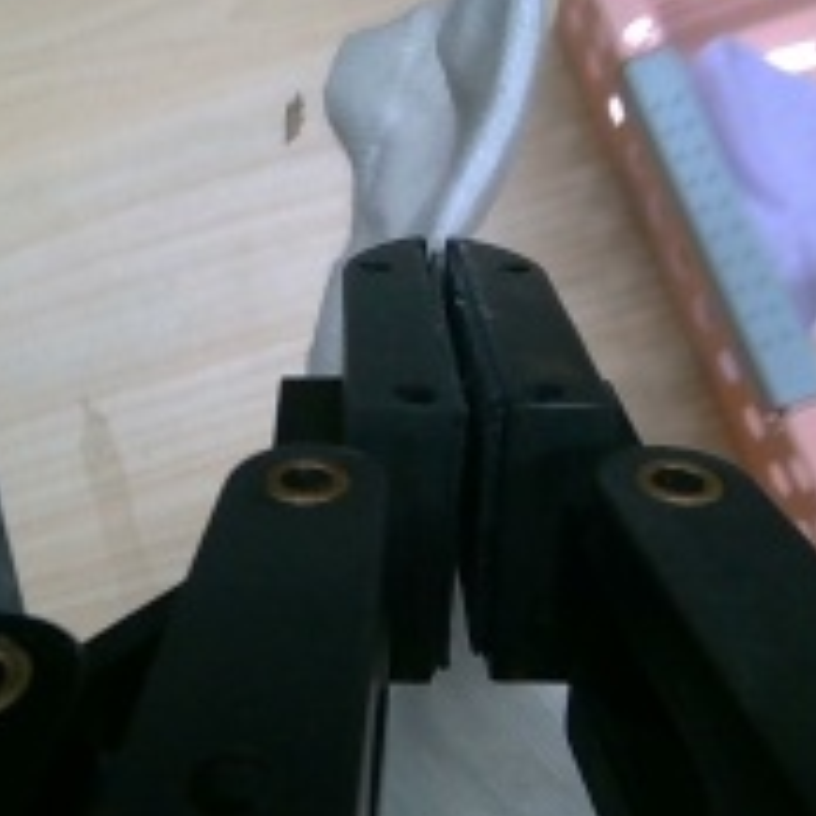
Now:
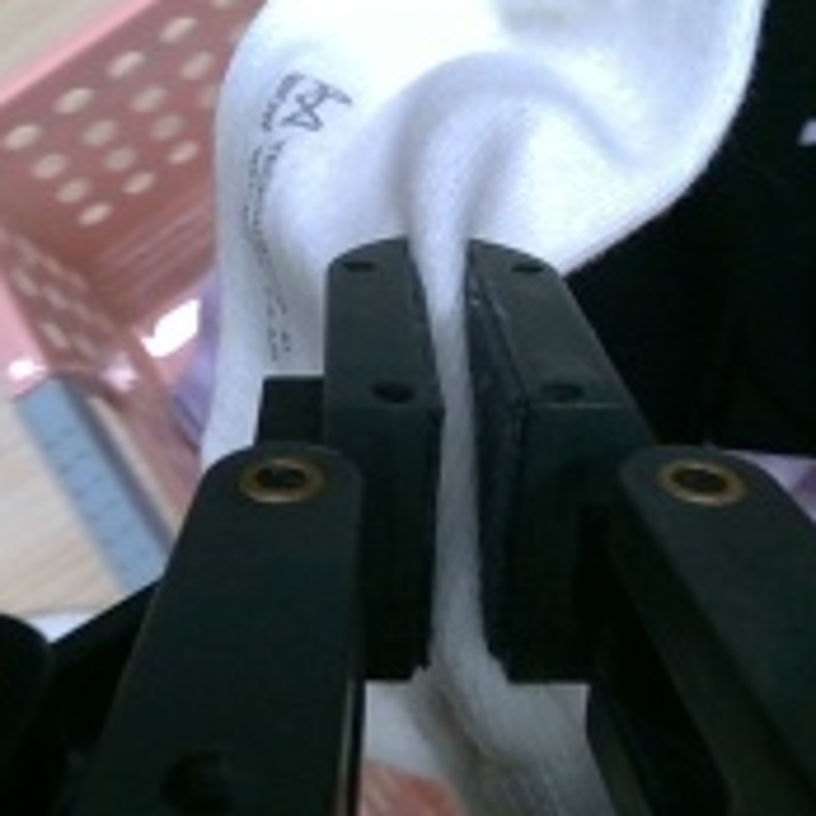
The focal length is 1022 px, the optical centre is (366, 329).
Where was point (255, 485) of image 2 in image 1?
on the gripper
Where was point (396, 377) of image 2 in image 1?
on the gripper
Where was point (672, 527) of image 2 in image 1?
on the gripper
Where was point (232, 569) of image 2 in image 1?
on the gripper
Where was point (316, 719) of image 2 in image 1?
on the gripper
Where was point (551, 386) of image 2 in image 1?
on the gripper
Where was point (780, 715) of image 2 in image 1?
on the gripper
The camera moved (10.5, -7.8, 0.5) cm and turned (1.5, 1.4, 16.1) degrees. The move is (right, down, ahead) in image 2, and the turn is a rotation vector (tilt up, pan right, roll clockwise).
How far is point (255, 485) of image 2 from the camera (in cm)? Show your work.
Same point in image 1: it moves with the camera, so can't triangulate
Depth ≈ 7.7 cm
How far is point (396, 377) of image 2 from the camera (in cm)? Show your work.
Same point in image 1: it moves with the camera, so can't triangulate
Depth ≈ 8.8 cm
